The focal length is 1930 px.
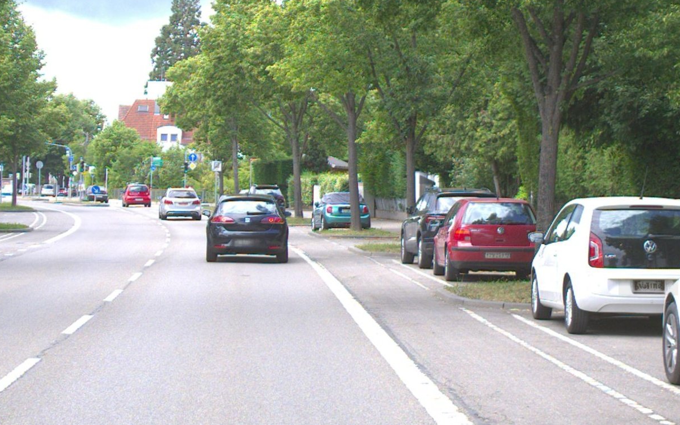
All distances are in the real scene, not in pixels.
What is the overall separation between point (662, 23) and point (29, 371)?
455 inches

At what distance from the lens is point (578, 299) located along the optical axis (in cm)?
2135

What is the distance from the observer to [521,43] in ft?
97.9

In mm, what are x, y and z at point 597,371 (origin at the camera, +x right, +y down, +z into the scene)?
(2223, 1357, 16760)

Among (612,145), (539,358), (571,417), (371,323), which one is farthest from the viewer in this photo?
(612,145)

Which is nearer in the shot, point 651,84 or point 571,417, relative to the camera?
point 571,417

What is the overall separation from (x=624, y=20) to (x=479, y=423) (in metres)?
15.6

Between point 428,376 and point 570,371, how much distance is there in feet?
4.72

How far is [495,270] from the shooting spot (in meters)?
32.7

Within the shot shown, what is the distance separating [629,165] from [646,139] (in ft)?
17.3

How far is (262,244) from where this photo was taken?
129 ft

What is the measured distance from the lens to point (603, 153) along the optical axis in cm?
4121

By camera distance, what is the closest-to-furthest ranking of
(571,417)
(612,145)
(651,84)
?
1. (571,417)
2. (651,84)
3. (612,145)

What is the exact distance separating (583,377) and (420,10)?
13.5 m

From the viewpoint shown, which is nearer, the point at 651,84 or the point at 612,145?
the point at 651,84

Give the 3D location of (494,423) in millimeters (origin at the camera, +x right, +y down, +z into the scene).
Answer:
(1041, 1416, 13124)

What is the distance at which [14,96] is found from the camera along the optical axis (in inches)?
2605

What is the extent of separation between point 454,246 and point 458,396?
20268mm

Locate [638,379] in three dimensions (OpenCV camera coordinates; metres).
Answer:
(2.47, 1.38, 16.15)

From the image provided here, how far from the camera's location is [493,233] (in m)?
32.4

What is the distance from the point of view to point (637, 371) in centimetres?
1677

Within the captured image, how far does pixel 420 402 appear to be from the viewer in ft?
46.4
